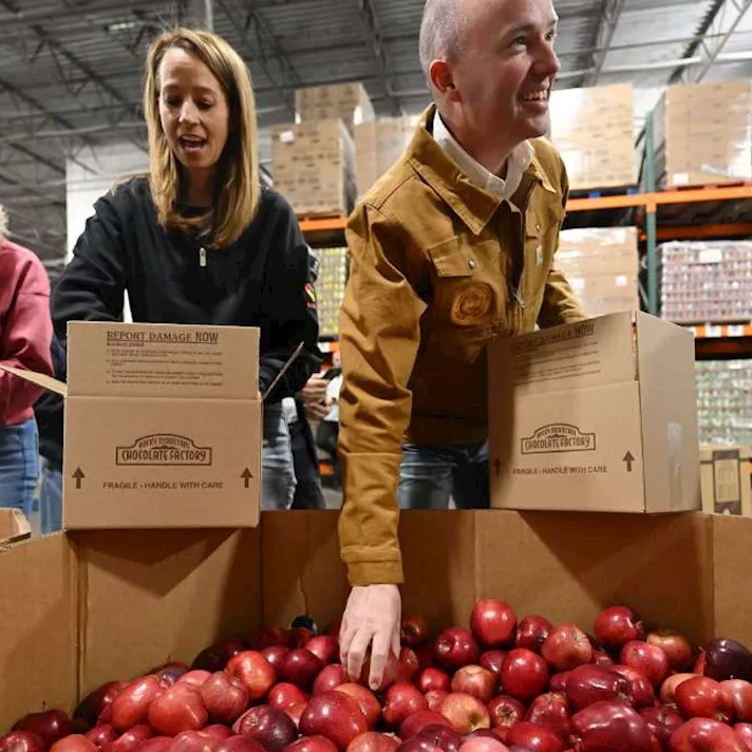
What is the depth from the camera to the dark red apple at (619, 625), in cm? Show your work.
Edge pixels: (593, 629), (644, 629)
True size across the view ~ 10.6 cm
Apparent size = 644 - 593 = 51 px
Focal length ~ 720 px
Distance = focal length * true size / apparent size = 720 * 10.6 / 51 = 149.6 cm
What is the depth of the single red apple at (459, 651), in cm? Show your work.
Edge pixels: (433, 648), (480, 648)
True size across the view ~ 9.8 cm
Apparent size = 480 - 433 = 47 px
Distance = focal length * true size / apparent size = 720 * 9.8 / 47 = 150.1 cm
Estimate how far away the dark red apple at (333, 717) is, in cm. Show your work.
Edge pixels: (308, 702), (368, 730)
True size across the view ~ 11.1 cm
Apparent size = sqrt((368 - 308)**2 + (730 - 702)**2) = 66 px
Distance = focal length * true size / apparent size = 720 * 11.1 / 66 = 121.1 cm
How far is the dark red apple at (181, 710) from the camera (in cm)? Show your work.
Edge pixels: (147, 713), (207, 713)
True size across the view ~ 10.7 cm
Apparent size = 207 - 147 = 60 px
Distance = focal length * true size / apparent size = 720 * 10.7 / 60 = 128.4 cm
